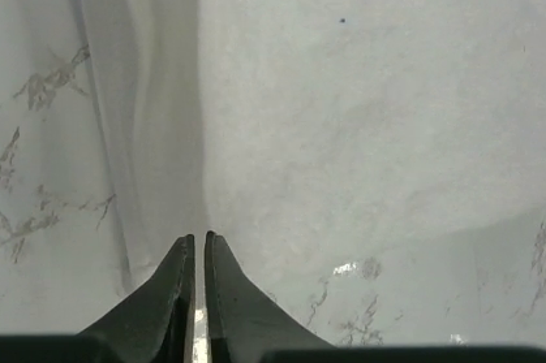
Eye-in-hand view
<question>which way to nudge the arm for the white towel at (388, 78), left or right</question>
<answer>right</answer>
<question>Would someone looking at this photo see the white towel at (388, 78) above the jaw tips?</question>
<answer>yes</answer>
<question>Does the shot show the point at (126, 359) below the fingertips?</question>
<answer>yes</answer>
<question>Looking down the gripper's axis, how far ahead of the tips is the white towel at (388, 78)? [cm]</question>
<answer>12.1 cm</answer>
